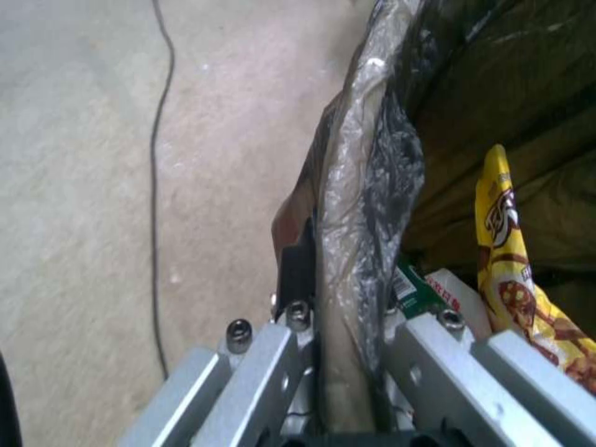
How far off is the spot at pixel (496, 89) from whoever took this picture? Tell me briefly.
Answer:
It's about 18.3 cm away.
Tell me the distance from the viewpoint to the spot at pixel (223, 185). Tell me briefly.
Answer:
I'd estimate 62.2 cm.
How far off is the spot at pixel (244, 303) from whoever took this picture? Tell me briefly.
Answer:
Looks like 51.4 cm.
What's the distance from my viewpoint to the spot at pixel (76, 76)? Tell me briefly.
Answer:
70.8 cm.
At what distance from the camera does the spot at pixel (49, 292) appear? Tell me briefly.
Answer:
I'd say 49.0 cm.
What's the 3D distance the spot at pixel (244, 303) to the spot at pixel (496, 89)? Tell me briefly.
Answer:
Best guess: 42.3 cm.
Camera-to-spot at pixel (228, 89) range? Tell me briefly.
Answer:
Around 75.2 cm.
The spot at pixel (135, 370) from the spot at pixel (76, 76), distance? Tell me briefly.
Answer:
57.3 cm or so.
